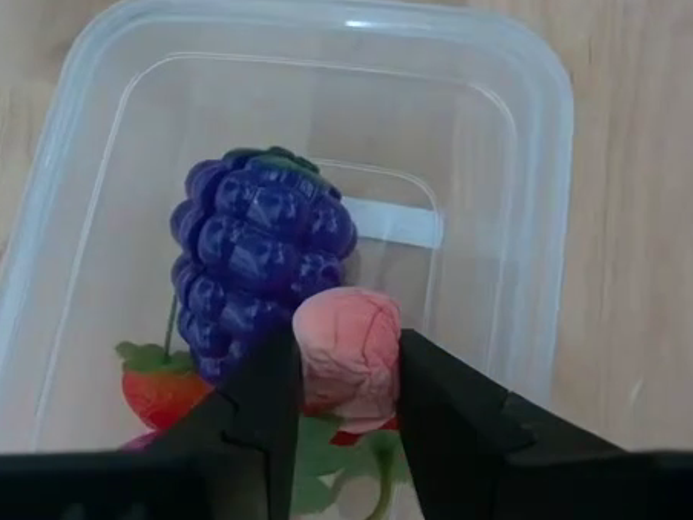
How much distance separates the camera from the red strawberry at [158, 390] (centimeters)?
Approximately 12.8 centimeters
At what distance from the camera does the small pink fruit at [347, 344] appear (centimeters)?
Approximately 9.5 centimeters
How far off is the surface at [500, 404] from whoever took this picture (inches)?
Approximately 2.8 inches
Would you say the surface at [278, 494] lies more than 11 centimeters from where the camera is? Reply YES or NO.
NO
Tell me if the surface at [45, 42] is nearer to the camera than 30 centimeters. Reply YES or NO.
YES
